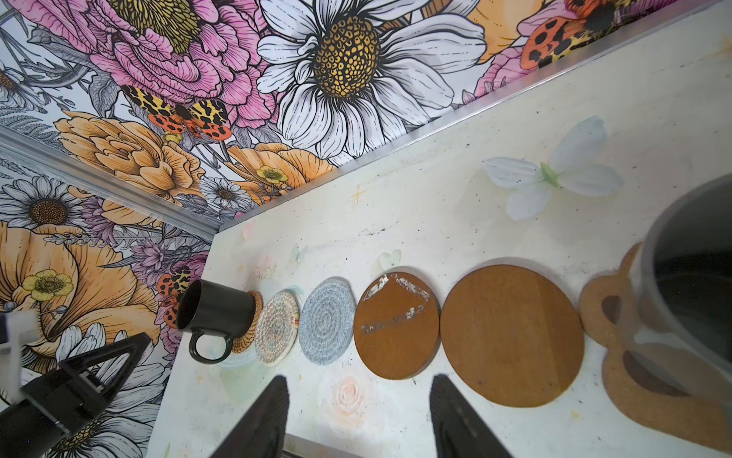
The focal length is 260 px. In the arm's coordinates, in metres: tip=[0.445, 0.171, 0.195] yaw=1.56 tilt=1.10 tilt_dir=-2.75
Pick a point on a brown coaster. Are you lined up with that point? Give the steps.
Brown coaster: at (512, 333)
Where the gripper would land if lowered straight down: (482, 389)
Error right in the picture ≈ 0.034 m
Error up in the picture ≈ 0.039 m
Picture right, in the arm's axes = (cos(yaw), sin(yaw)) = (cos(1.56), sin(1.56)) = (0.011, 1.000)
Picture up, in the arm's axes = (-sin(yaw), cos(yaw)) = (-1.000, 0.011)
Move = error right × picture right + error up × picture up = 0.034 × (0.011, 1.000) + 0.039 × (-1.000, 0.011) = (-0.039, 0.034) m
Goal = tip + move = (0.445, 0.171) + (-0.039, 0.034) = (0.406, 0.205) m
Distance to move = √((-0.039)² + 0.034²) = 0.052 m
Lined up (within 0.02 m)? 0.052 ≥ 0.02, so no
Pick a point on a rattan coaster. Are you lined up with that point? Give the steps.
Rattan coaster: at (275, 334)
Where the gripper would land if lowered straight down: (482, 389)
Error right in the picture ≈ -0.299 m
Error up in the picture ≈ 0.076 m
Picture right, in the arm's axes = (cos(yaw), sin(yaw)) = (cos(1.56), sin(1.56)) = (0.011, 1.000)
Picture up, in the arm's axes = (-sin(yaw), cos(yaw)) = (-1.000, 0.011)
Move = error right × picture right + error up × picture up = -0.299 × (0.011, 1.000) + 0.076 × (-1.000, 0.011) = (-0.079, -0.298) m
Goal = tip + move = (0.445, 0.171) + (-0.079, -0.298) = (0.366, -0.127) m
Distance to move = √((-0.079)² + (-0.298)²) = 0.308 m
Lined up (within 0.02 m)? 0.308 ≥ 0.02, so no
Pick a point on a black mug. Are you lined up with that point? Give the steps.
Black mug: at (217, 309)
Where the gripper would land if lowered straight down: (482, 389)
Error right in the picture ≈ -0.372 m
Error up in the picture ≈ 0.113 m
Picture right, in the arm's axes = (cos(yaw), sin(yaw)) = (cos(1.56), sin(1.56)) = (0.011, 1.000)
Picture up, in the arm's axes = (-sin(yaw), cos(yaw)) = (-1.000, 0.011)
Move = error right × picture right + error up × picture up = -0.372 × (0.011, 1.000) + 0.113 × (-1.000, 0.011) = (-0.117, -0.371) m
Goal = tip + move = (0.445, 0.171) + (-0.117, -0.371) = (0.328, -0.200) m
Distance to move = √((-0.117)² + (-0.371)²) = 0.389 m
Lined up (within 0.02 m)? 0.389 ≥ 0.02, so no
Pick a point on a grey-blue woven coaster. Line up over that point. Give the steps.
Grey-blue woven coaster: at (329, 309)
Where the gripper would land if lowered straight down: (482, 389)
Error right in the picture ≈ -0.184 m
Error up in the picture ≈ 0.095 m
Picture right, in the arm's axes = (cos(yaw), sin(yaw)) = (cos(1.56), sin(1.56)) = (0.011, 1.000)
Picture up, in the arm's axes = (-sin(yaw), cos(yaw)) = (-1.000, 0.011)
Move = error right × picture right + error up × picture up = -0.184 × (0.011, 1.000) + 0.095 × (-1.000, 0.011) = (-0.097, -0.183) m
Goal = tip + move = (0.445, 0.171) + (-0.097, -0.183) = (0.348, -0.012) m
Distance to move = √((-0.097)² + (-0.183)²) = 0.207 m
Already lined up (within 0.02 m)? 0.207 ≥ 0.02, so no
